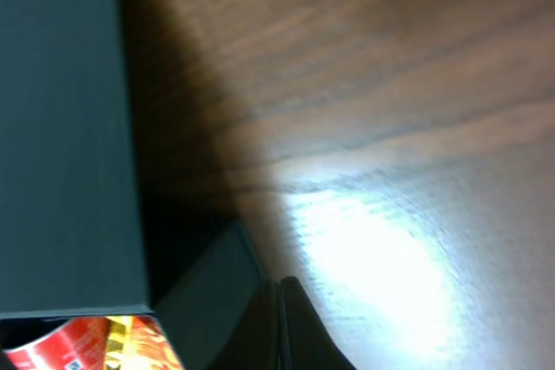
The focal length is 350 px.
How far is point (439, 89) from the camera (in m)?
0.146
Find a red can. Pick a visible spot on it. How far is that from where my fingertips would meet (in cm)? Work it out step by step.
Where the fingertips would meet: pixel (273, 303), depth ≈ 9.5 cm
Red can: pixel (66, 349), depth ≈ 22.8 cm
Ahead = object depth - fingertip depth = 22.8 - 9.5 = 13.3 cm
Right of the fingertips ≈ -13.7 cm
Down from the fingertips ≈ 8.0 cm
Straight-line distance = √(ahead² + right² + down²) = √(13.3² + (-13.7)² + 8.0²) = 20.7 cm
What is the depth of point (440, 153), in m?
0.156
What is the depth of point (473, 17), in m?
0.132
